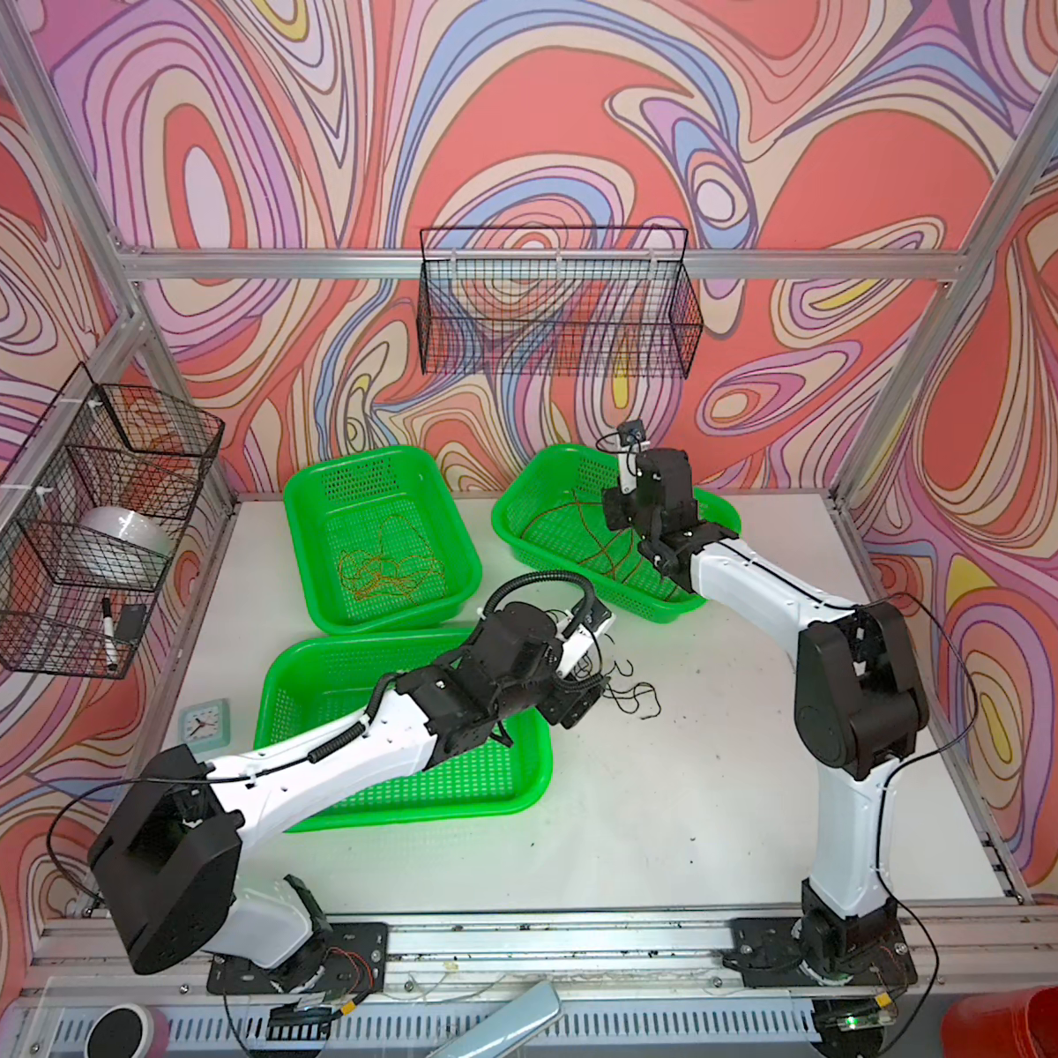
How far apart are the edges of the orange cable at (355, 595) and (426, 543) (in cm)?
15.6
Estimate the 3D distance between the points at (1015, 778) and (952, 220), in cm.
77.3
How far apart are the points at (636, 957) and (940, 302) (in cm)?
101.7
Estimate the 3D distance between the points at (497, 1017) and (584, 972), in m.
0.121
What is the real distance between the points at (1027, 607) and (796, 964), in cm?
53.3
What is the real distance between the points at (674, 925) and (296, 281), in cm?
102.0
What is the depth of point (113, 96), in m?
0.778
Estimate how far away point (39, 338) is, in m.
0.780
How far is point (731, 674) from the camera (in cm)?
100.1
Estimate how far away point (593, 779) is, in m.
0.889
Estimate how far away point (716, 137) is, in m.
0.844
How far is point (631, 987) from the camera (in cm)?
73.1
